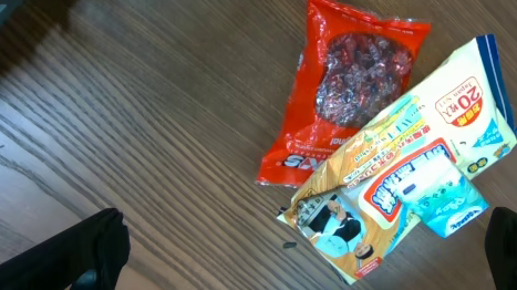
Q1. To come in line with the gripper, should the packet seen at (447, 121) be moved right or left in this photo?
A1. left

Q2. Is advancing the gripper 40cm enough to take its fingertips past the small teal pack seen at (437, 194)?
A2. yep

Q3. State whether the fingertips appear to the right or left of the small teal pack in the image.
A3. left

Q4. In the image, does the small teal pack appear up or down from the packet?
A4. down

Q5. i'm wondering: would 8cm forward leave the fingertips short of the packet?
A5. yep

